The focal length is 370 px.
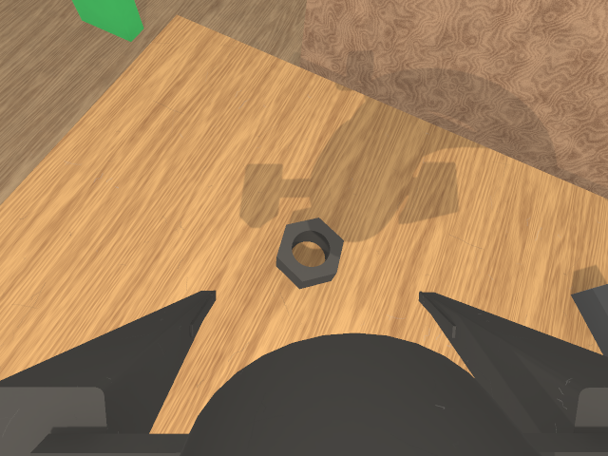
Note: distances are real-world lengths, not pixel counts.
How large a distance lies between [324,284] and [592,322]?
0.597 ft

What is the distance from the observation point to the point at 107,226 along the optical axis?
244 millimetres

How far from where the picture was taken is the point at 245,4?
1.655 metres

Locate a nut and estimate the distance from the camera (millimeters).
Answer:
(316, 237), 242 millimeters

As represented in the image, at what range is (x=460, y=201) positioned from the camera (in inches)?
10.94

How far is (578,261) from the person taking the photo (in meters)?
0.268

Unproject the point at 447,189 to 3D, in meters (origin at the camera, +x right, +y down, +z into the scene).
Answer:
(0.111, -0.030, 0.281)

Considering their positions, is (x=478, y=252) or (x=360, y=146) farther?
(x=360, y=146)

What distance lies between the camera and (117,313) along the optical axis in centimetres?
22.3

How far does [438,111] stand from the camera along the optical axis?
736mm

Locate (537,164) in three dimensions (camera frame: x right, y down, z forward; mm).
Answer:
(473, -128, 742)

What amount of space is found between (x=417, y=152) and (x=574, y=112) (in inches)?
20.03

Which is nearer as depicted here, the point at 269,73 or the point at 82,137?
the point at 82,137

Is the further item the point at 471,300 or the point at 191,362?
the point at 471,300

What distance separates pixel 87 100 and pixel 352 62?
112.9 cm

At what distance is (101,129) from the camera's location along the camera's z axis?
0.271m

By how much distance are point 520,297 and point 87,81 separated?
64.40 inches

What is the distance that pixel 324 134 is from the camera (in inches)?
11.40
